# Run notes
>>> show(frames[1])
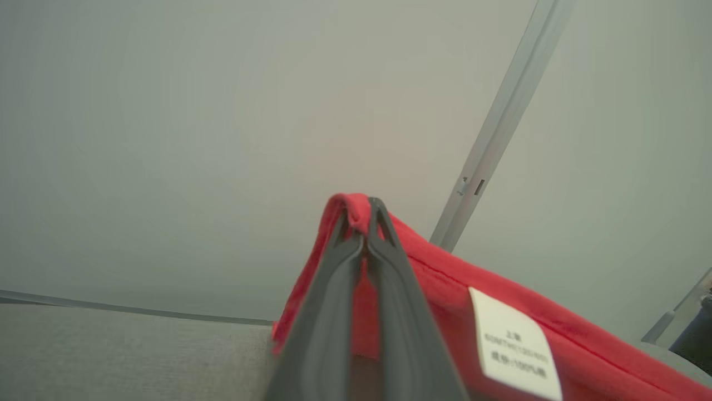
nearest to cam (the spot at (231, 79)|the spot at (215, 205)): The spot at (231, 79).
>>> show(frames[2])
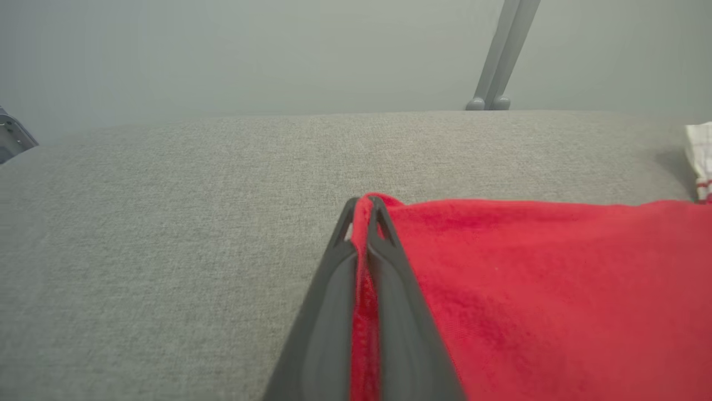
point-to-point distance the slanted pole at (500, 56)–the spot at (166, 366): 0.653 m.
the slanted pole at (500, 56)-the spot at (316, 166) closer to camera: The spot at (316, 166).
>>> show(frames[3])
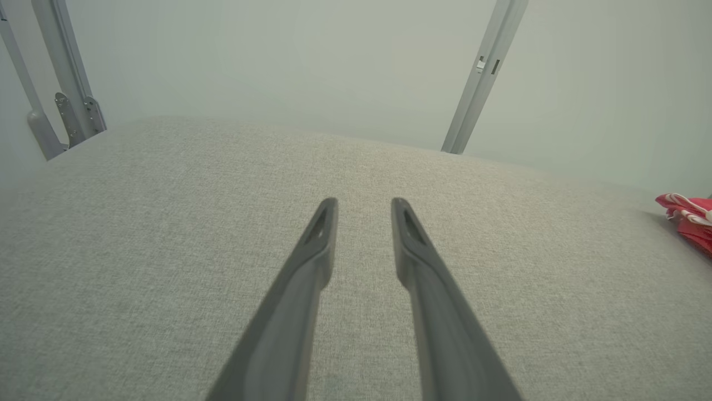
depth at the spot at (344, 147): 0.406 m.
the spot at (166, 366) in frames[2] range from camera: 0.107 m.
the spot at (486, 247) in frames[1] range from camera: 0.606 m.
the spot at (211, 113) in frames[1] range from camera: 0.419 m.
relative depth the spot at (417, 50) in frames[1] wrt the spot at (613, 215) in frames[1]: -0.201 m.
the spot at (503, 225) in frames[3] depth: 0.300 m.
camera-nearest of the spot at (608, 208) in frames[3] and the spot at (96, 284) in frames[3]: The spot at (96, 284) in frames[3].
